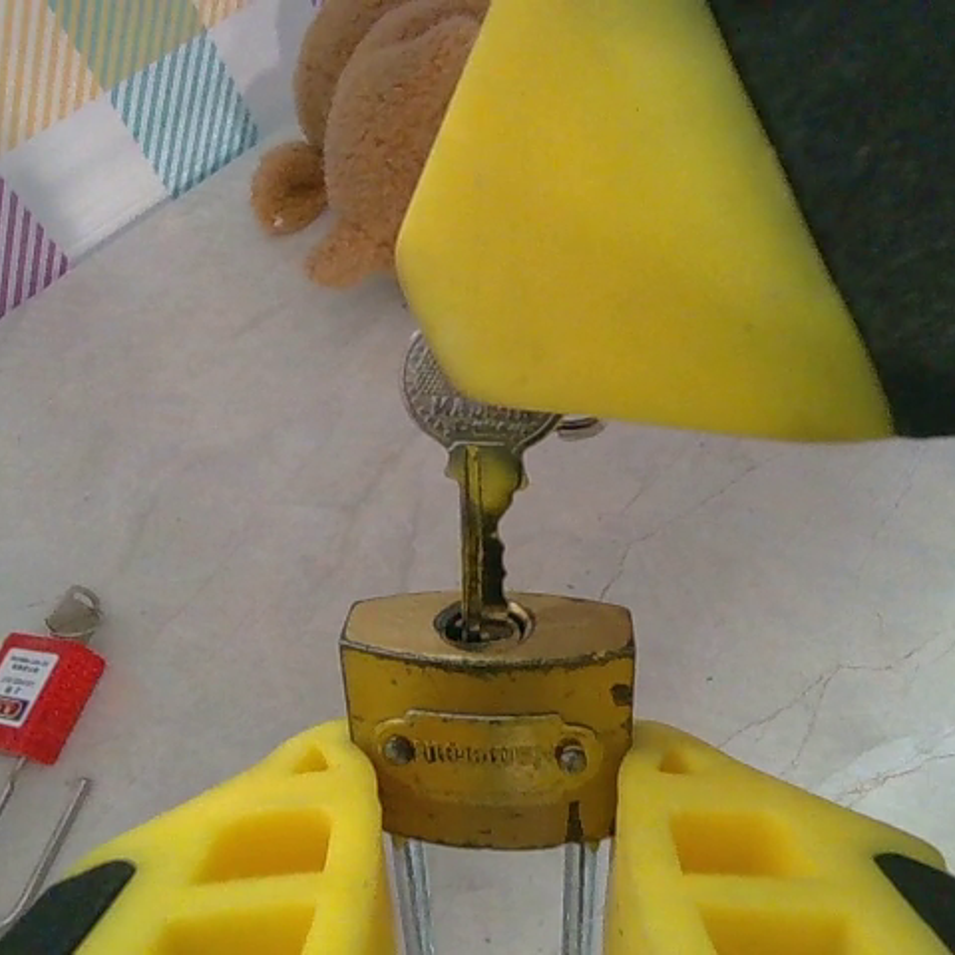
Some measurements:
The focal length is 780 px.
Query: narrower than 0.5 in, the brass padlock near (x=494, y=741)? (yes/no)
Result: no
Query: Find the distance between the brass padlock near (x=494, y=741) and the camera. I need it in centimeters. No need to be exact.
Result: Estimated at 8 cm.
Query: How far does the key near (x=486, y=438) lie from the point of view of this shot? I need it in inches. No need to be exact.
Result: It's about 3 in away.
